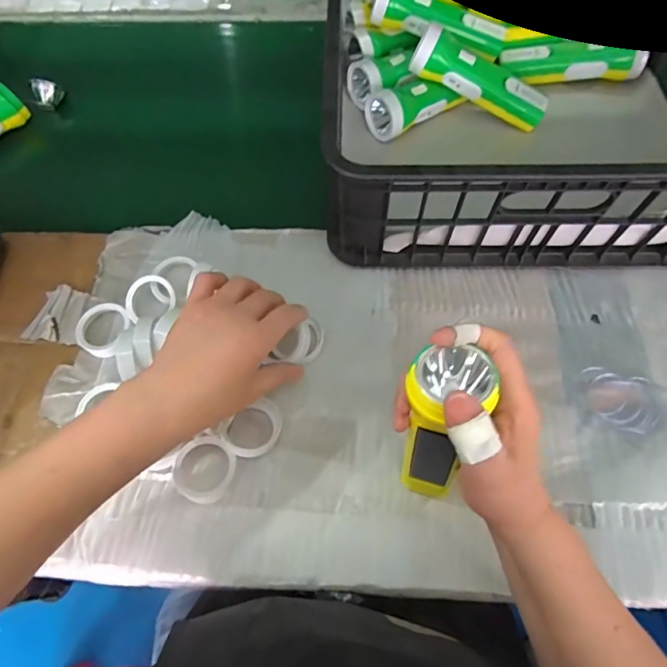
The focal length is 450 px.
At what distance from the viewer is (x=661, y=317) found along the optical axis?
1.446 feet

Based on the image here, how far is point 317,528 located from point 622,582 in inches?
9.50

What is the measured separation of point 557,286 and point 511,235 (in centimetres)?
7.5

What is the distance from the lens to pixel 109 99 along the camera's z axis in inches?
32.66

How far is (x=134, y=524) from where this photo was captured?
0.371m

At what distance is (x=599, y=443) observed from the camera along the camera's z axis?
1.297 feet

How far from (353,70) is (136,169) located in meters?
0.546

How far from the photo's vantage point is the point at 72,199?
0.850 m

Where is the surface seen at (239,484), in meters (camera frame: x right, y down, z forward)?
(-0.081, 0.129, 0.383)

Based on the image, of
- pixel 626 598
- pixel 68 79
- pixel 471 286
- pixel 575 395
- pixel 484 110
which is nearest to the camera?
pixel 626 598

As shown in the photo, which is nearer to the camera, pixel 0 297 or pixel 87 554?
pixel 87 554

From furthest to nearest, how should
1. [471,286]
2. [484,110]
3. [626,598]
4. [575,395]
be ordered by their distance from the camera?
[484,110], [471,286], [575,395], [626,598]

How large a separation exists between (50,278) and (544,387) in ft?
1.698

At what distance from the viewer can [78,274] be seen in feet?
1.612

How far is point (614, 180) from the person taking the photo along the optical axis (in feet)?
1.193

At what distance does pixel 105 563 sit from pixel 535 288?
46.4cm

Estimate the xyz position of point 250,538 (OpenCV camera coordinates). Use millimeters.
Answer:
(-68, 168, 367)

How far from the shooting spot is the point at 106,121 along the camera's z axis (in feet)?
2.753

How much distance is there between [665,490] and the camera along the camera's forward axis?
37.6 cm

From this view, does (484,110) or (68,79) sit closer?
(484,110)

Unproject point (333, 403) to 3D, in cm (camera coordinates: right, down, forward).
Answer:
(0.0, 6.5, 41.8)

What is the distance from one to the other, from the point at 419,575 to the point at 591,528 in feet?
0.472

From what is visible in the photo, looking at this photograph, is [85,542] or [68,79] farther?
[68,79]
